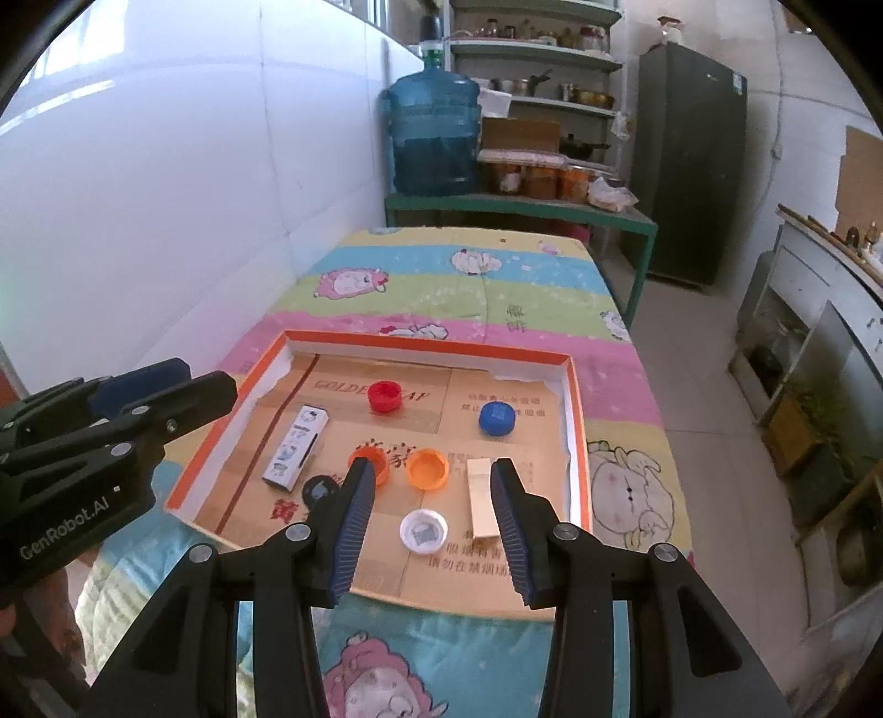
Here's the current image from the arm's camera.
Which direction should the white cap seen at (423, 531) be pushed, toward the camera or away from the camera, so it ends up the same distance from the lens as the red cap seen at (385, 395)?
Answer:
away from the camera
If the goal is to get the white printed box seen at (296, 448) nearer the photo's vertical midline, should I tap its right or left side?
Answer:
left
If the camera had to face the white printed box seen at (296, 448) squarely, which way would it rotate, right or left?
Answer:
left
